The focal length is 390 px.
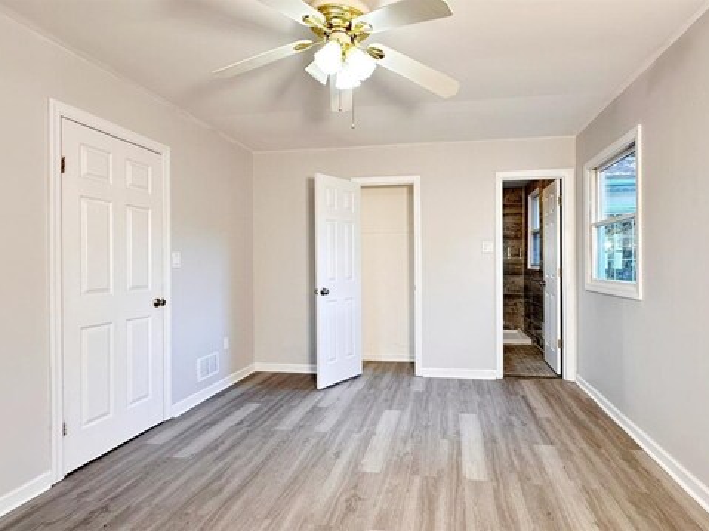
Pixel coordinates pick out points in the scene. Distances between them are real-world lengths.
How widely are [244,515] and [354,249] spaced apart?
2583 mm

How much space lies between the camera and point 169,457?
2529 millimetres

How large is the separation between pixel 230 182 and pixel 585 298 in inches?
138

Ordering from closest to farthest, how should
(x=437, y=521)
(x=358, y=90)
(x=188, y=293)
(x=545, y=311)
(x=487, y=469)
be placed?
1. (x=437, y=521)
2. (x=487, y=469)
3. (x=358, y=90)
4. (x=188, y=293)
5. (x=545, y=311)

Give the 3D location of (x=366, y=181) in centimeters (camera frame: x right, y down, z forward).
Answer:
(14, -88, 414)

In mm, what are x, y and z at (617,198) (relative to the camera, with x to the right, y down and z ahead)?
(2066, -524, 2882)

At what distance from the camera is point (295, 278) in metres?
4.33

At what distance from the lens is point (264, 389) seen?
3756 millimetres

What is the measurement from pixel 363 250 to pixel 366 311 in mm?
745

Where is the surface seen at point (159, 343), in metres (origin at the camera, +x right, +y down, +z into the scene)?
(-1.40, 0.57, 3.06)

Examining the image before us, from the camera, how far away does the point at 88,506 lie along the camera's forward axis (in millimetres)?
2066

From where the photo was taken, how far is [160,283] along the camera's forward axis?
3.07m

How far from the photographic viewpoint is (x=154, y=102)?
3031mm

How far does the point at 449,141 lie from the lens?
3845mm

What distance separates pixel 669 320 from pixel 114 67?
3.60 m

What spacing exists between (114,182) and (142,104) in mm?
646

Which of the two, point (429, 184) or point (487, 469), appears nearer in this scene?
point (487, 469)

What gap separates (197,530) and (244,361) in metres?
2.47

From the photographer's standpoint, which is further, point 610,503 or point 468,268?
point 468,268

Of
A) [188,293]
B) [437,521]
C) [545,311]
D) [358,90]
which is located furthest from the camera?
[545,311]

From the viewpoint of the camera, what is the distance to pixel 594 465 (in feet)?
6.94

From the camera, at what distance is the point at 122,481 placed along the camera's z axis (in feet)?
7.48
